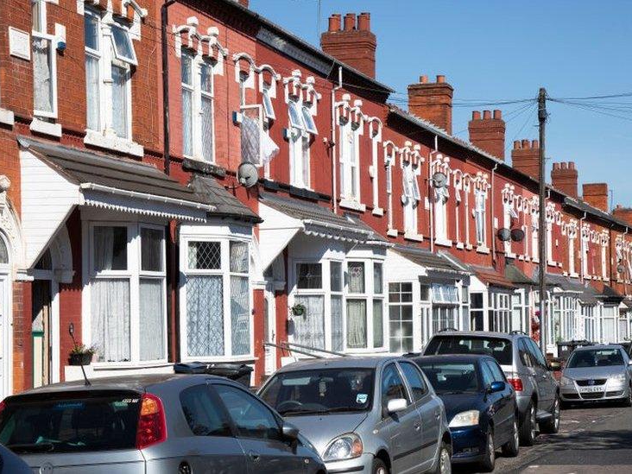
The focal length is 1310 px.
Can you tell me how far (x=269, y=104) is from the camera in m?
27.5

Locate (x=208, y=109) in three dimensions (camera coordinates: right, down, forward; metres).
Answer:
(-2.01, -2.39, 24.55)

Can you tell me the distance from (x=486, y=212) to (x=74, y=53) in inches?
1219

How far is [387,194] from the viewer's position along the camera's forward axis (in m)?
36.7

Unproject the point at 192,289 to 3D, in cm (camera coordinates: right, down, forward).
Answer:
(-211, 90, 2236)

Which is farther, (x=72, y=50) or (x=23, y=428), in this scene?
(x=72, y=50)

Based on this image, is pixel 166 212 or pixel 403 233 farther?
pixel 403 233

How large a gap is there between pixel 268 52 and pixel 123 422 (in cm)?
1979

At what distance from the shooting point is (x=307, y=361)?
47.1ft

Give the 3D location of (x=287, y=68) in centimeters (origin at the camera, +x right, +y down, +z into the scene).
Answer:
(-62, -372, 2898)

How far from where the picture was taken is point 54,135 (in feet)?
61.6

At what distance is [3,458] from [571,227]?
59729 millimetres

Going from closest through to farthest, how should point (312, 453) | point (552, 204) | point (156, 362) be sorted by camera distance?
point (312, 453) < point (156, 362) < point (552, 204)

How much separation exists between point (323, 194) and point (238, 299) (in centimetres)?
787

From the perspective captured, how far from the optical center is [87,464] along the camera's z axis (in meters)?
8.45

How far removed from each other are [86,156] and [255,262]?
23.3 feet

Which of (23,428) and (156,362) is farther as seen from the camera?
(156,362)

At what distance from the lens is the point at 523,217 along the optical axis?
2170 inches

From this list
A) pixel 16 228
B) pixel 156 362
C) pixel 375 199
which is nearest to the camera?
pixel 16 228

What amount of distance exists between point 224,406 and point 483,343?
12.1 metres

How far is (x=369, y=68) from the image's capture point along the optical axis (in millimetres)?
37481

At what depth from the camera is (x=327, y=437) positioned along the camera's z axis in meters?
12.4

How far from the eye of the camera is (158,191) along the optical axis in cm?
1990
